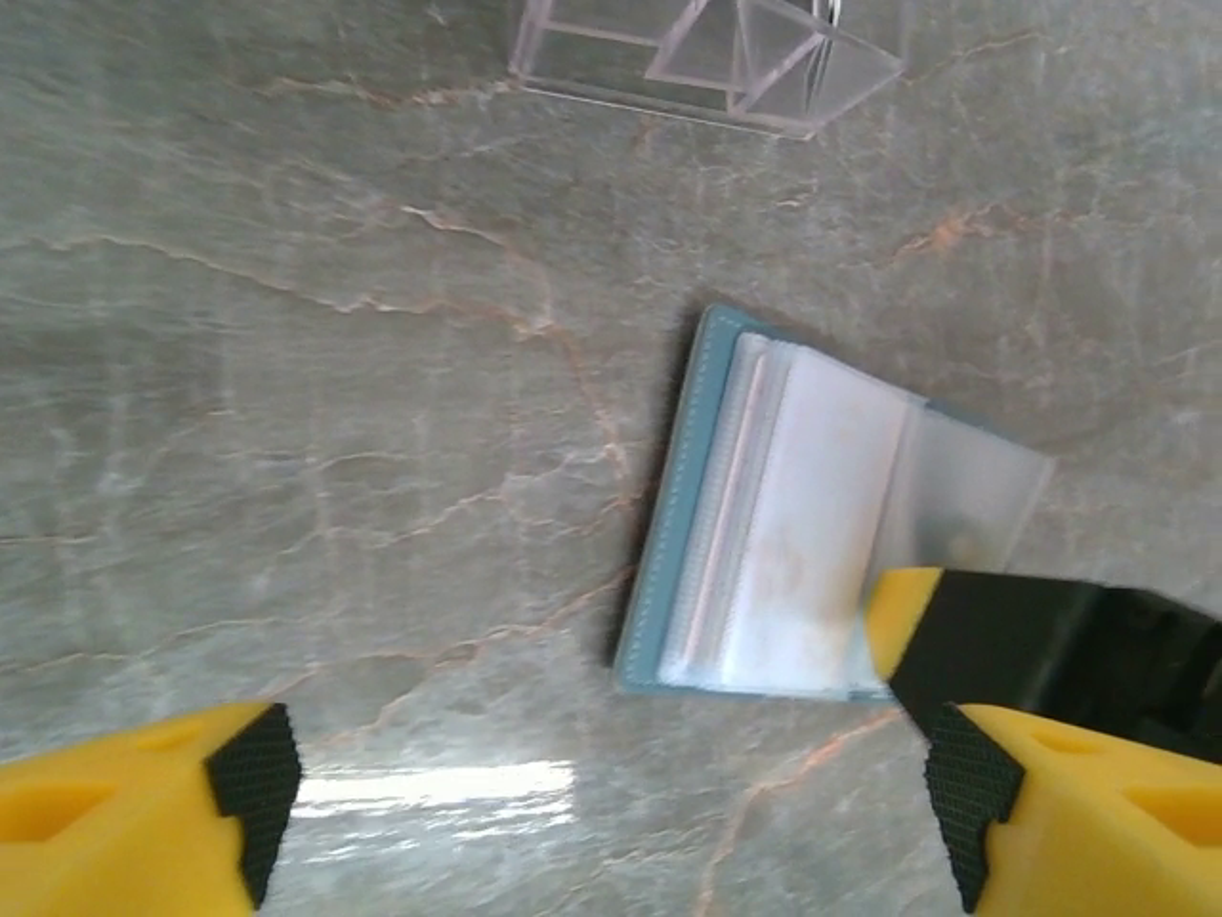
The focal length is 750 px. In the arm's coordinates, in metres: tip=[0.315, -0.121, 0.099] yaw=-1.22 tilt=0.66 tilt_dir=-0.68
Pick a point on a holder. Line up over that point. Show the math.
Holder: pixel (783, 526)
Going straight down, the gripper lands at: (393, 576)
Offset right in the image ≈ 0.104 m
Offset up in the image ≈ 0.000 m
Image right, in the arm's axes = (cos(yaw), sin(yaw)) = (cos(-1.22), sin(-1.22)) = (0.344, -0.939)
Image up, in the arm's axes = (-sin(yaw), cos(yaw)) = (0.939, 0.344)
Move = offset right · image right + offset up · image up = 0.104 · (0.344, -0.939) + 0.000 · (0.939, 0.344) = (0.036, -0.098) m
New position = tip + move = (0.315, -0.121) + (0.036, -0.098) = (0.351, -0.219) m
Distance to move = √(0.036² + (-0.098)²) = 0.104 m
Lined up before moving (within 0.02 m)? 0.104 ≥ 0.02, so no
